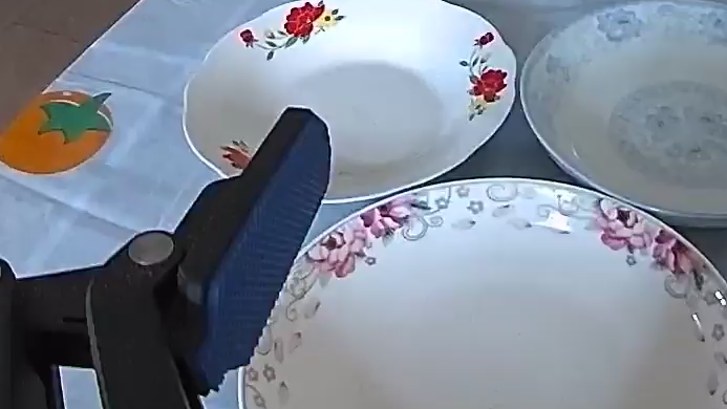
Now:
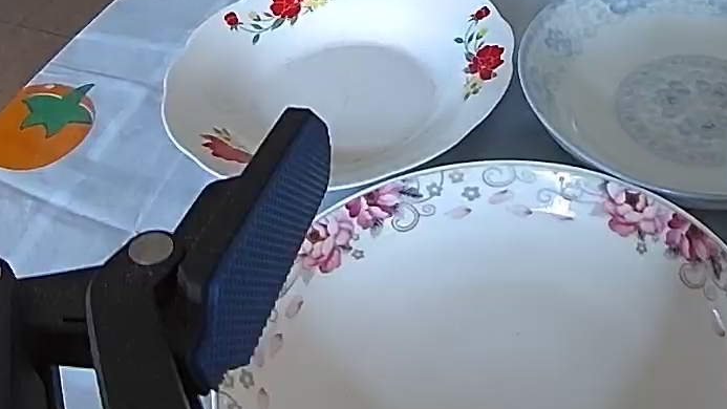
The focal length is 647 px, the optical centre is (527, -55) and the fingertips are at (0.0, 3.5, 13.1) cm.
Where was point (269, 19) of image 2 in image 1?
[282, 37]
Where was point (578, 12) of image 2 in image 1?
[577, 39]
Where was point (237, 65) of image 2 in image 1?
[253, 80]
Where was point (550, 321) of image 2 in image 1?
[548, 325]
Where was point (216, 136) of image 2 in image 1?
[234, 148]
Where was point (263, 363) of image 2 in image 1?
[282, 358]
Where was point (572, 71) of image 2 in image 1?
[570, 96]
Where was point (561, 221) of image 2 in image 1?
[558, 235]
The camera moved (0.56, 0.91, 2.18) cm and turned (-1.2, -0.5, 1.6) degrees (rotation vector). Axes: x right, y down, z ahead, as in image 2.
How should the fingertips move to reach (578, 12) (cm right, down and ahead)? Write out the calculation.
In image 1: (577, 39)
Lens distortion: small
Corrected for the turn = (577, 39) rotated by (1.2, 0.5, -1.6) degrees = (585, 24)
Shift in y = 24 - 12 = 12 px
Pixels from centre = 24 - (-55) = 79 px
Depth = (focal length * move down - pixels from centre * move ahead) / shift = (647 * 0.91 - 79 * 2.18) / 12 = (588.77 - 172.22) / 12 = 416.55 / 12 = 34.7 cm
Right of the camera = (x - centre x) * depth / focal length = (578 - 527) * 34.7 / 647 = 2.7 cm
Down from the camera = (y - centre y) * depth / focal length = (12 - (-55)) * 34.7 / 647 = 3.6 cm
Offset = (right, down, depth) - fingertips = (2.7, 3.6, 34.7) - (0.0, 3.5, 13.1) = (2.7, 0.1, 21.6) cm
Would the fingertips close on that exact spot? no
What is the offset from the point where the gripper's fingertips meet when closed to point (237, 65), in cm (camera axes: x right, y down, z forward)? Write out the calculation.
In image 1: (253, 80)
Lens distortion: too large to triangulate
Depth ~ 31.8 cm
Right of the camera ~ -15.6 cm
Down from the camera ~ 6.4 cm
Offset = (right, down, depth) - fingertips = (-15.6, 6.4, 31.8) - (0.0, 3.5, 13.1) = (-15.6, 2.9, 18.7) cm
Would the fingertips close on that exact spot? no
